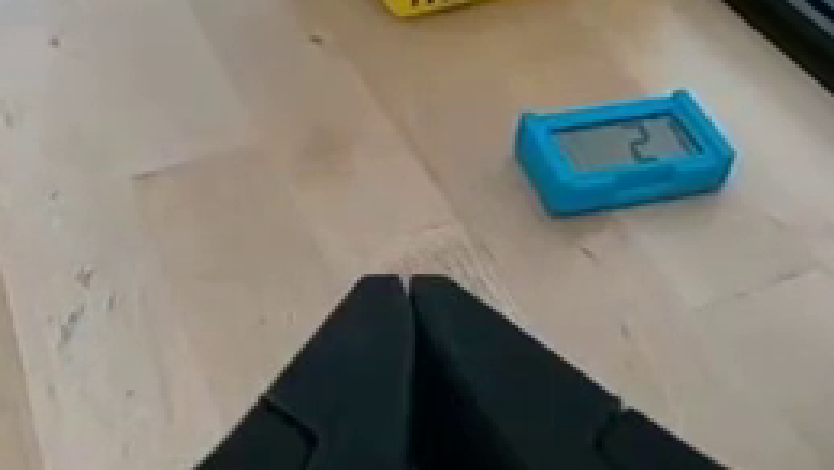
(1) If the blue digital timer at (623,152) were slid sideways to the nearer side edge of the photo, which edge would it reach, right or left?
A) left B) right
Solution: B
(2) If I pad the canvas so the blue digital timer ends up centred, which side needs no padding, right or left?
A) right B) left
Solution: B
